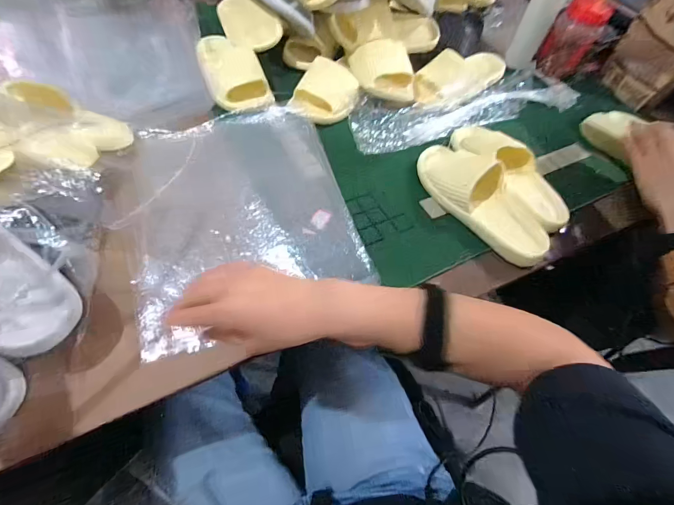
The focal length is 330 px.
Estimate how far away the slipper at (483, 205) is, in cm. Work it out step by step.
Edge pixels: (426, 149), (548, 251)
True size across the view ~ 24.8 cm
Apparent size = sqrt((548 - 426)**2 + (251 - 149)**2) = 159 px
Depth = focal length * true size / apparent size = 330 * 24.8 / 159 = 51.5 cm
